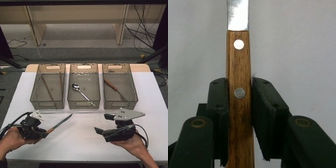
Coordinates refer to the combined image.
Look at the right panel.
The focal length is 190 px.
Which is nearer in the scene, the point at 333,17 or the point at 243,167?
the point at 243,167

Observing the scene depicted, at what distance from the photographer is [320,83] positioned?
167 millimetres

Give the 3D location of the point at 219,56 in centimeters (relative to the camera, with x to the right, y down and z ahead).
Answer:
(-2.6, -2.2, 14.7)

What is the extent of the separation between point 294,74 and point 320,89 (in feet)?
0.084

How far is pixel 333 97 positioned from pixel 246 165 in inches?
4.44

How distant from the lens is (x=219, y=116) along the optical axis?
7.0 cm

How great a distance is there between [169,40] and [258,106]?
0.317 ft

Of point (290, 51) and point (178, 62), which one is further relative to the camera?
point (290, 51)

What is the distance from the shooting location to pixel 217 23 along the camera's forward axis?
0.490ft

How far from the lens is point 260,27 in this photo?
0.159 m

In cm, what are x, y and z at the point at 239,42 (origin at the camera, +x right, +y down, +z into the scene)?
(-0.6, -2.0, 8.9)

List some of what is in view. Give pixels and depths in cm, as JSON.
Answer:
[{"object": "knife handle", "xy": [239, 62], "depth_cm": 8.7}]

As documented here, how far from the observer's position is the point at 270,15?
0.534 feet

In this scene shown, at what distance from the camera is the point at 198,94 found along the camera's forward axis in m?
0.138

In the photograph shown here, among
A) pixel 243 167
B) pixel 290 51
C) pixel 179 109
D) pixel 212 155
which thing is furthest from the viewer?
pixel 290 51

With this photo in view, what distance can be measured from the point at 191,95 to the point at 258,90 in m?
0.071

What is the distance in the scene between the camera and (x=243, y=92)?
0.287ft

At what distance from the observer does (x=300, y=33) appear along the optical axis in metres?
0.168
